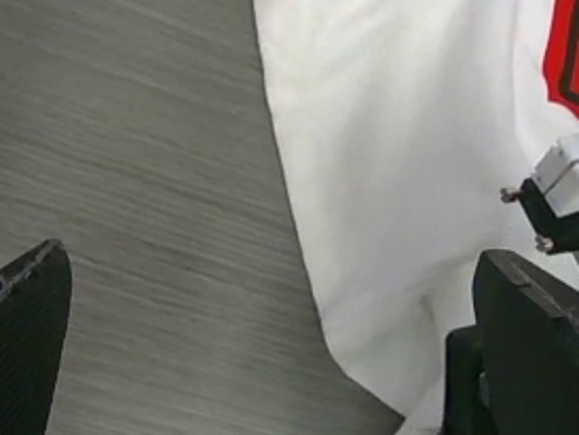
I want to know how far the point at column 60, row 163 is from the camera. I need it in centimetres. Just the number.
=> 35.3
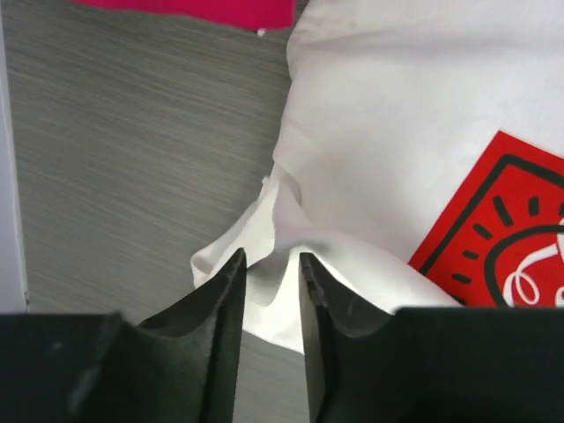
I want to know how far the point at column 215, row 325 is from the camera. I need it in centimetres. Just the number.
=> 7.1
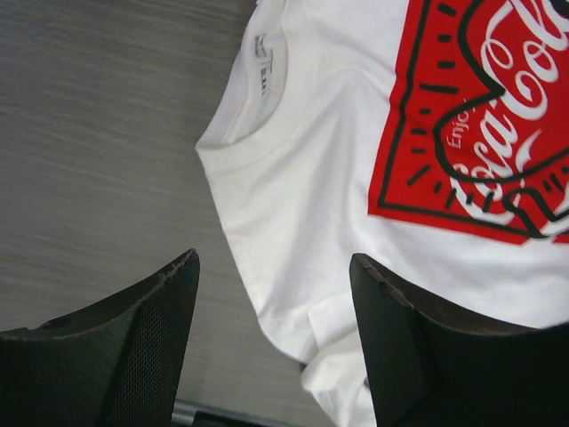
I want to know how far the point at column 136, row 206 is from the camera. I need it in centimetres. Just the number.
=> 33.3
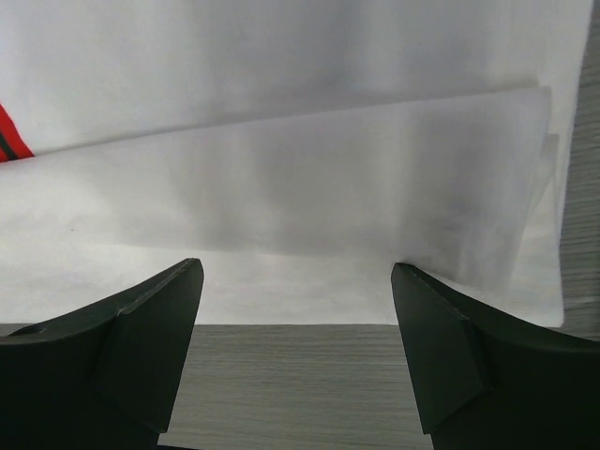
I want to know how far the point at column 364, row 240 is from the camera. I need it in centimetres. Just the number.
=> 15.6
